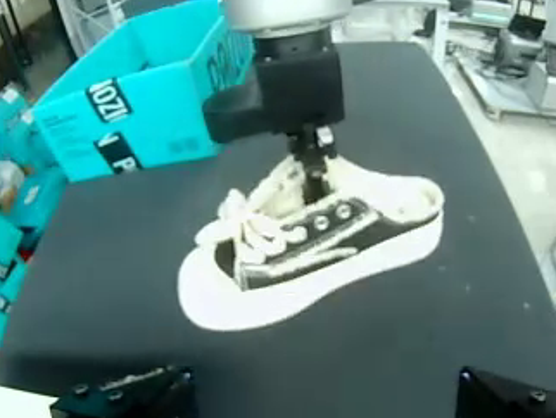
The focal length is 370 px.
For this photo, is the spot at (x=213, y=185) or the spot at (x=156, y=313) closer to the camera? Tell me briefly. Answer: Closer: the spot at (x=156, y=313)
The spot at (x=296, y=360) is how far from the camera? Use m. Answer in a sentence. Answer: Its depth is about 0.310 m.
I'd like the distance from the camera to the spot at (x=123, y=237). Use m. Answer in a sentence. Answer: The camera is 0.455 m from the spot at (x=123, y=237).
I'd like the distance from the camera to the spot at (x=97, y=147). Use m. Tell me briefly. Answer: 0.515 m from the camera.
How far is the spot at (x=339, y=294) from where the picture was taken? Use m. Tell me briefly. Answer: Roughly 0.349 m from the viewpoint.
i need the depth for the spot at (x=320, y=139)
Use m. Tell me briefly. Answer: Roughly 0.294 m from the viewpoint.
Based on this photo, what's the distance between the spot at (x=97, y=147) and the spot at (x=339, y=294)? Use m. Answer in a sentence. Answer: It's about 0.422 m.
